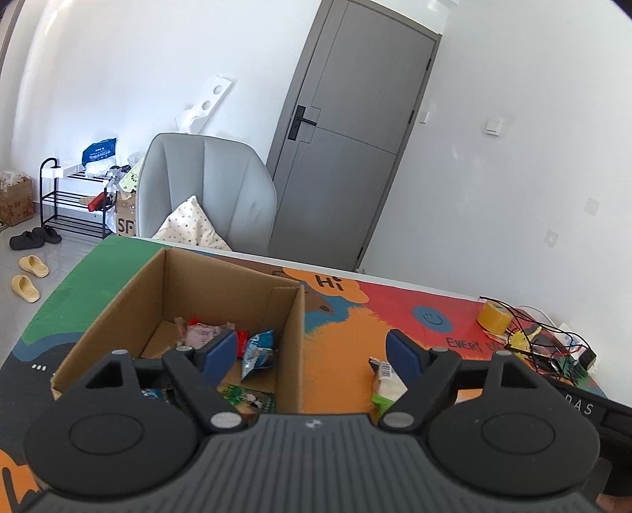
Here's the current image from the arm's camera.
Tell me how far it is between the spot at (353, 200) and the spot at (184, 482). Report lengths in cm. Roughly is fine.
208cm
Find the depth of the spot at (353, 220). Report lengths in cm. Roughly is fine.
211cm
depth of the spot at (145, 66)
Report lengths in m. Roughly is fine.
1.33m
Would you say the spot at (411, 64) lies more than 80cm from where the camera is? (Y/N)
Y
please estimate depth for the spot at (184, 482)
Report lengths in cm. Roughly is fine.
4cm
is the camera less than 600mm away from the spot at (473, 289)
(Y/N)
N
